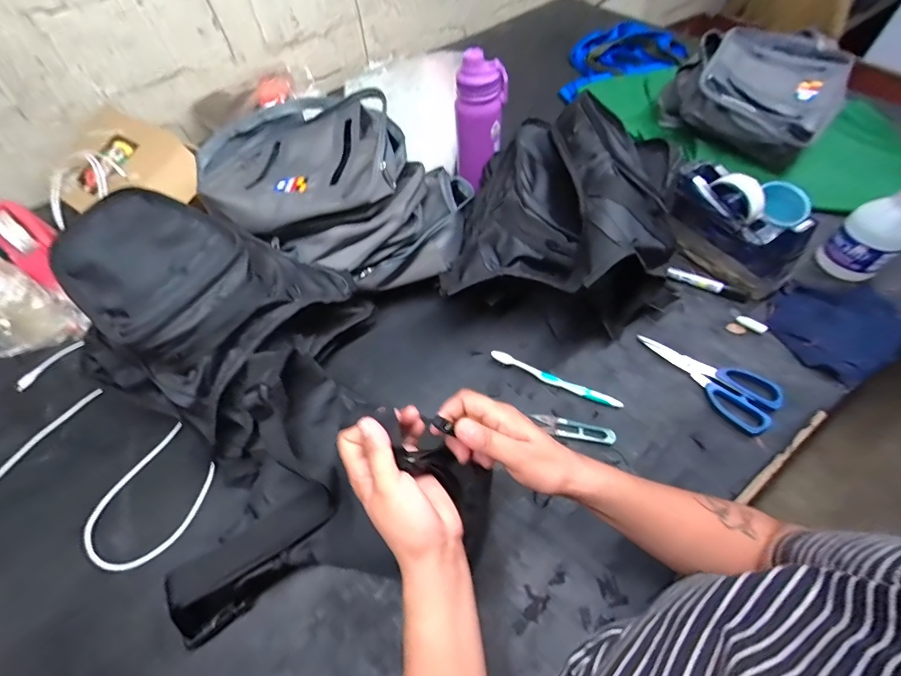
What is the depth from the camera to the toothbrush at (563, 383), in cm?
53.0
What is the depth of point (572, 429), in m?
0.493
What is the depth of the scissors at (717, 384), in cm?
52.0
